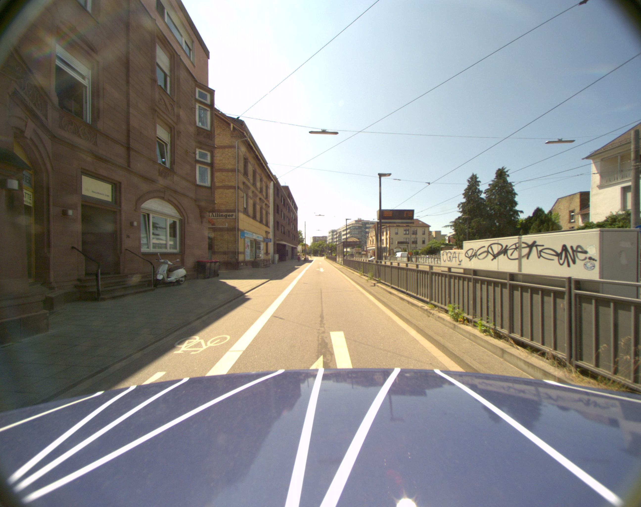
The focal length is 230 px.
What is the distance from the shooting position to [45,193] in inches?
230

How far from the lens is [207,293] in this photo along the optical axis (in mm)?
9207

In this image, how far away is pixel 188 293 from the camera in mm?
8810

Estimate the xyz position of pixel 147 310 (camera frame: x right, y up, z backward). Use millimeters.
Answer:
(-4902, -1524, -6314)

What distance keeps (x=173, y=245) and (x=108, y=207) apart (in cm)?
412

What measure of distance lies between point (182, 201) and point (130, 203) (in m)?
3.23

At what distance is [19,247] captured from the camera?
12.8 feet

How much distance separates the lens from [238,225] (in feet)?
66.5

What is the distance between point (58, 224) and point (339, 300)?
837cm

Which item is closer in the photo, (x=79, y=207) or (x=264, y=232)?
(x=79, y=207)

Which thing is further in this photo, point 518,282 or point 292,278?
point 292,278

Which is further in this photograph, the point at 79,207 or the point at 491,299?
the point at 79,207

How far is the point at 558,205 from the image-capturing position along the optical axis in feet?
144

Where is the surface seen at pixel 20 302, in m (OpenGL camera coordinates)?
(-5.18, -0.80, -3.87)

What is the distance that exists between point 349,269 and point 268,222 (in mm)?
17551

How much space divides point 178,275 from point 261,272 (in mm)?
9868

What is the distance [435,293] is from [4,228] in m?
7.88

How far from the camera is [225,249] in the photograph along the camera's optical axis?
20.3m

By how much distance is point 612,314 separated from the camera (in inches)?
79.1

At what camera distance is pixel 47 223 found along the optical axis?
588 cm

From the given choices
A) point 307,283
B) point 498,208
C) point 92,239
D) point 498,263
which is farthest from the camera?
point 498,208

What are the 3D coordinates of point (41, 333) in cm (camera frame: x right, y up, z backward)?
(-505, -139, -405)

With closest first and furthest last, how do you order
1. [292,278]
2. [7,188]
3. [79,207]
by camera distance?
[7,188] < [79,207] < [292,278]
